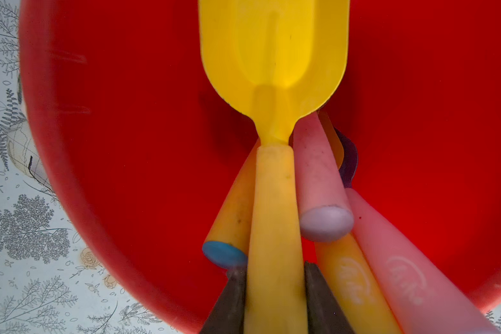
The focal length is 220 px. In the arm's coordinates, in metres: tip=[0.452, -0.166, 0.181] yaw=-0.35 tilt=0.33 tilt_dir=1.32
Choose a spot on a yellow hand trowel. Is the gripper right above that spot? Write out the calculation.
Yellow hand trowel: at (275, 41)
Going straight down, the gripper lands at: (277, 173)
Error right in the picture ~ 0.000 m
Error up in the picture ~ 0.099 m
Picture right, in the arm's axes = (cos(yaw), sin(yaw)) = (cos(-0.35), sin(-0.35)) = (0.939, -0.343)
Picture up, in the arm's axes = (-sin(yaw), cos(yaw)) = (0.343, 0.939)
Move = error right * picture right + error up * picture up = 0.000 * (0.939, -0.343) + 0.099 * (0.343, 0.939) = (0.034, 0.093) m
Goal = tip + move = (0.452, -0.166) + (0.034, 0.093) = (0.486, -0.073) m
Distance to move = sqrt(0.034**2 + 0.093**2) = 0.099 m
Lined up (within 0.02 m)? 0.099 >= 0.02, so no
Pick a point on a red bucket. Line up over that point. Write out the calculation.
Red bucket: at (111, 123)
Going straight down, the gripper lands at: (277, 173)
Error right in the picture ~ -0.071 m
Error up in the picture ~ 0.061 m
Picture right, in the arm's axes = (cos(yaw), sin(yaw)) = (cos(-0.35), sin(-0.35)) = (0.939, -0.343)
Picture up, in the arm's axes = (-sin(yaw), cos(yaw)) = (0.343, 0.939)
Move = error right * picture right + error up * picture up = -0.071 * (0.939, -0.343) + 0.061 * (0.343, 0.939) = (-0.046, 0.082) m
Goal = tip + move = (0.452, -0.166) + (-0.046, 0.082) = (0.406, -0.084) m
Distance to move = sqrt((-0.046)**2 + 0.082**2) = 0.094 m
Already lined up (within 0.02 m)? 0.094 >= 0.02, so no
